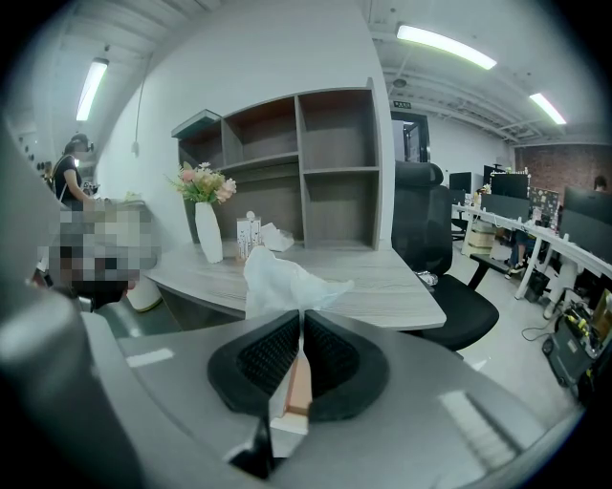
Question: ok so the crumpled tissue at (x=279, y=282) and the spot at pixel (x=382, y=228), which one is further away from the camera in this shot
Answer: spot at pixel (x=382, y=228)

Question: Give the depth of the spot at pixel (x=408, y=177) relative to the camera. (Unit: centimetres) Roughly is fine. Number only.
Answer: 70

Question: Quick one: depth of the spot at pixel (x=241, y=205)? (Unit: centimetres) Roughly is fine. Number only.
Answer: 67

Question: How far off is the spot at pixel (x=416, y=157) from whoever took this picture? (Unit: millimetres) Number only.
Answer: 2328

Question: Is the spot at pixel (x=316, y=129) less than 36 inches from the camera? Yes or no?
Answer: yes

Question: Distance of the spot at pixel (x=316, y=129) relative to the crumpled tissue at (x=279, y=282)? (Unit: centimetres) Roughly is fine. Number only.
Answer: 60

